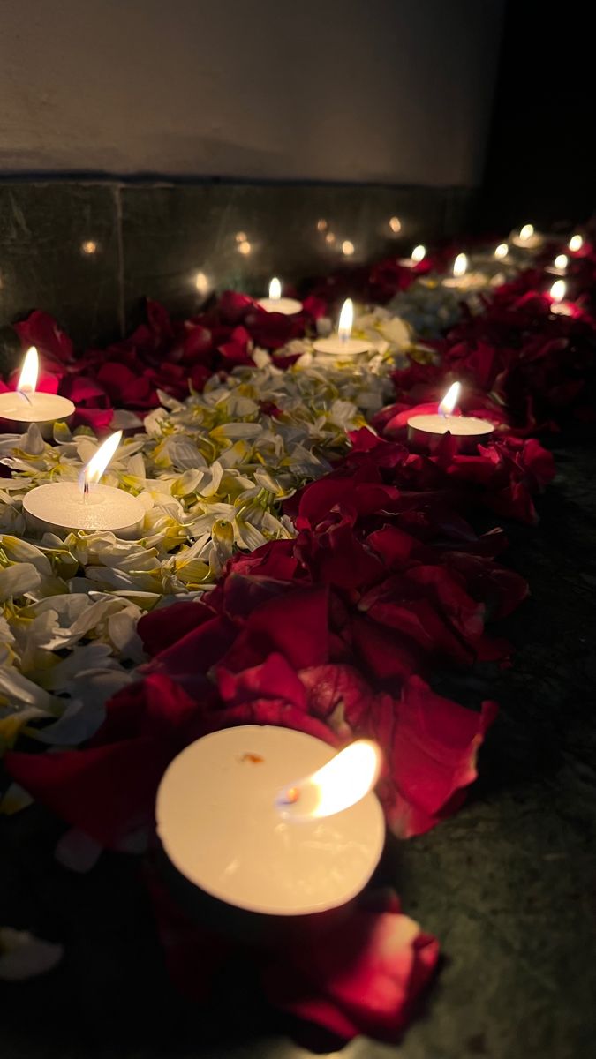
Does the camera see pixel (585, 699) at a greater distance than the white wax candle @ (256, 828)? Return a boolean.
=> true
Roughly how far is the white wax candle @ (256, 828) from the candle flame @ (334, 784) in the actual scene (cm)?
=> 1.5
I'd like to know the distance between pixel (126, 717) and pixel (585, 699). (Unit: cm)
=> 10.3
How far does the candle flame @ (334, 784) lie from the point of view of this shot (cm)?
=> 18.6
